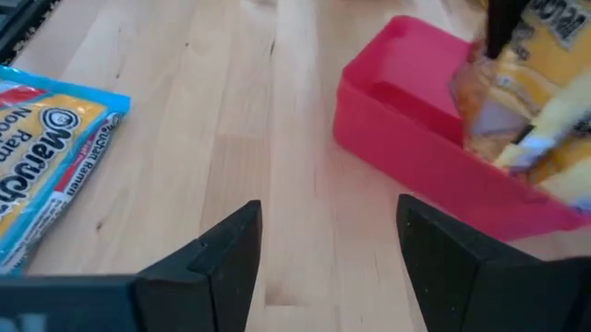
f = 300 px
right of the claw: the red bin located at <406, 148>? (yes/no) Yes
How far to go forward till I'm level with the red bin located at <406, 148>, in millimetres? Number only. 107
